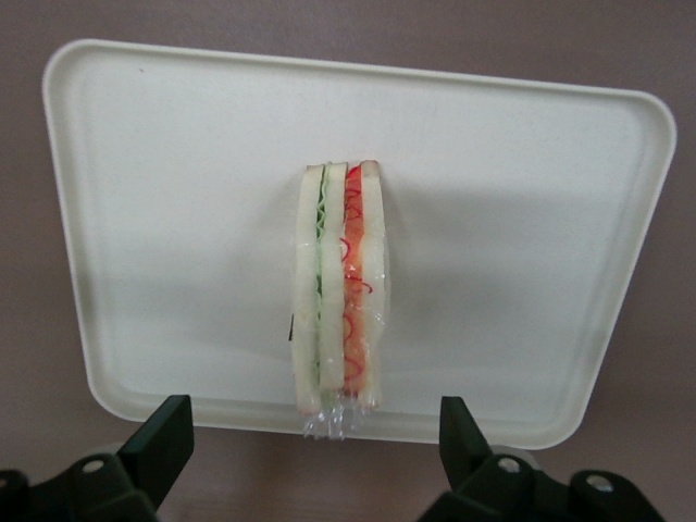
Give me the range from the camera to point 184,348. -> 32 cm, roughly.
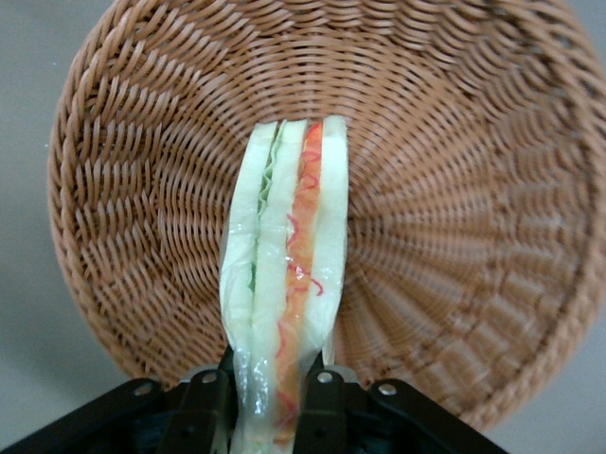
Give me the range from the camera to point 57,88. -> 24 cm, roughly.
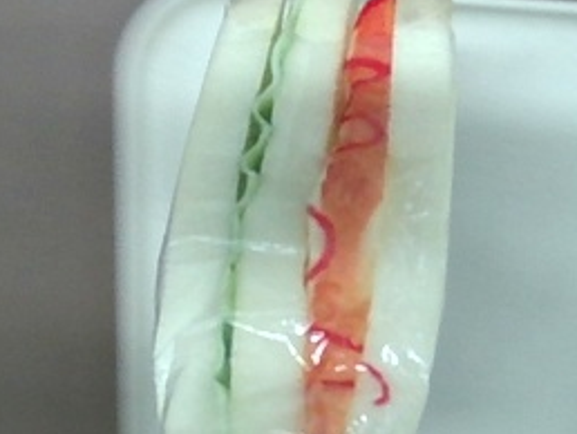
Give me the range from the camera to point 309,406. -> 13 cm, roughly.
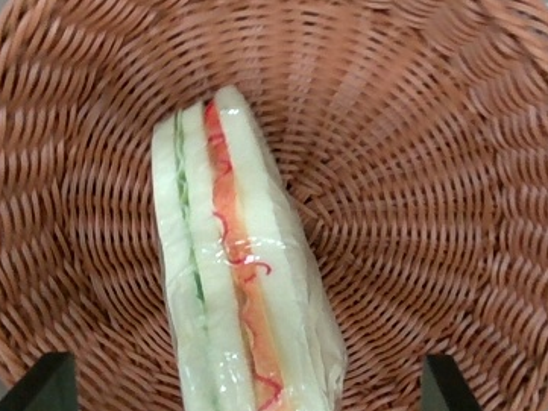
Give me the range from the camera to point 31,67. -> 25 cm, roughly.
